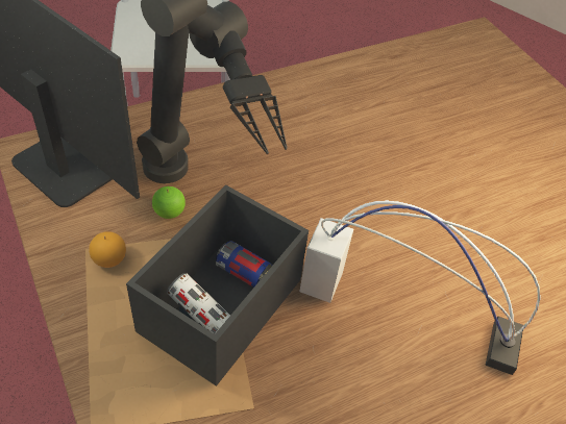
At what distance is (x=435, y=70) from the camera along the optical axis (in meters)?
1.917

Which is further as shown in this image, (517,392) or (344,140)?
(344,140)

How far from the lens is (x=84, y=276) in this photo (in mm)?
1365

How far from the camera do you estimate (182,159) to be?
1.558 meters

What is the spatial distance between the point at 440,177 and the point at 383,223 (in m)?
0.224

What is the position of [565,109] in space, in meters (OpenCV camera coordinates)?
(0.787, -0.285, 1.842)

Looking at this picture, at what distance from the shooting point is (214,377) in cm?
120.4

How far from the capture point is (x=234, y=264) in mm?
1346

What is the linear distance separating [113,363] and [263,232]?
1.280ft

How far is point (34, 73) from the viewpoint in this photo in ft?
4.419

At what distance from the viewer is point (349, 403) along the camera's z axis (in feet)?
4.028

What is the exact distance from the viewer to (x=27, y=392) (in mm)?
1918

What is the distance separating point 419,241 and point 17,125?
185.3 cm

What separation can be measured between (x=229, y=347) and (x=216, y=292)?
0.198 meters

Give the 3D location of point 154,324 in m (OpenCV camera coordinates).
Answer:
(-0.238, 0.209, 1.204)

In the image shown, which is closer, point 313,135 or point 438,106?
point 313,135

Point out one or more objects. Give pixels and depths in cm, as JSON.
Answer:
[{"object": "jar", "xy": [242, 263], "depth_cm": 134.1}, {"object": "can", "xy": [197, 303], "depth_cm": 120.9}, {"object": "monitor", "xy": [54, 85], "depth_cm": 132.3}]

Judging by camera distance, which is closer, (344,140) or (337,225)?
(337,225)
